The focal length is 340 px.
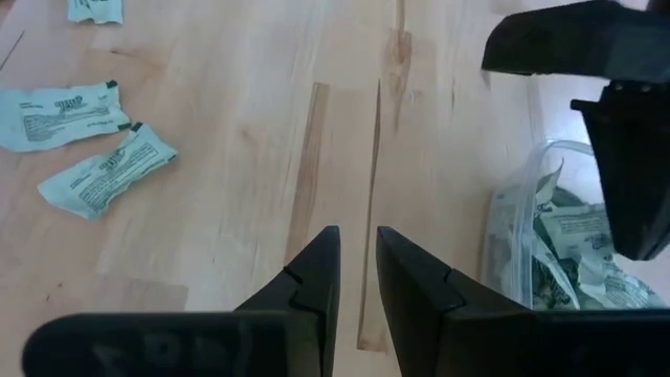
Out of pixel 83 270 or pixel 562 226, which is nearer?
pixel 83 270

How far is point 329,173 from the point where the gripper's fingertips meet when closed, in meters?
0.098

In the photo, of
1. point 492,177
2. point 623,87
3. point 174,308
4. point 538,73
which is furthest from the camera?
point 492,177

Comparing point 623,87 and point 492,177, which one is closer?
point 623,87

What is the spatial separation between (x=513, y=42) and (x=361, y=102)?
0.112m

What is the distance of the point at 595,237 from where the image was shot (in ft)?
0.578

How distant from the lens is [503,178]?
22.9cm

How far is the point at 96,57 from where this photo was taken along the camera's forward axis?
0.194 meters

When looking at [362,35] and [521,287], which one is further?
[362,35]

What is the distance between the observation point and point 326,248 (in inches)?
3.47

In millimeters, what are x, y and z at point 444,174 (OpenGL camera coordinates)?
(72, 8, -220)

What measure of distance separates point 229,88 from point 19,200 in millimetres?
118

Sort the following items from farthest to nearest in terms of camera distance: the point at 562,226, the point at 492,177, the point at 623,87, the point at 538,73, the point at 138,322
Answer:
the point at 492,177
the point at 562,226
the point at 623,87
the point at 538,73
the point at 138,322

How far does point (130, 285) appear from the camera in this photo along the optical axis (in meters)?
0.160

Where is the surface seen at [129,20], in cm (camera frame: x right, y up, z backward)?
(-12.4, 10.1, -20.6)

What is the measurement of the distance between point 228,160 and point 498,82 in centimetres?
20.7

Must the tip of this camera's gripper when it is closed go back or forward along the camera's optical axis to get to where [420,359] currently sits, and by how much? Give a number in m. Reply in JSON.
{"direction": "back", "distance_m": 0.036}

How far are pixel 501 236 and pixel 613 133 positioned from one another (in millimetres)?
76

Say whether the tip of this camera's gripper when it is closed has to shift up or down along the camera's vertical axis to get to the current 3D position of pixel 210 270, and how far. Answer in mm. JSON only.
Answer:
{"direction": "down", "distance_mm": 23}

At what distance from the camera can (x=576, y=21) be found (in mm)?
99

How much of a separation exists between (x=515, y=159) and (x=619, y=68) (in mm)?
149

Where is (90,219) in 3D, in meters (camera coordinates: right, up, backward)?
(-0.118, -0.016, -0.165)

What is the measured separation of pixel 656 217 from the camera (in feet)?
0.483

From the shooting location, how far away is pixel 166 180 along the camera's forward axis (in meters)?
0.180

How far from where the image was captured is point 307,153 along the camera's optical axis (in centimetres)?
20.3

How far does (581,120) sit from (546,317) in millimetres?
291

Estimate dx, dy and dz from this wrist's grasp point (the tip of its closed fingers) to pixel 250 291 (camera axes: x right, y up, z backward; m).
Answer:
(-0.052, -0.034, -0.062)
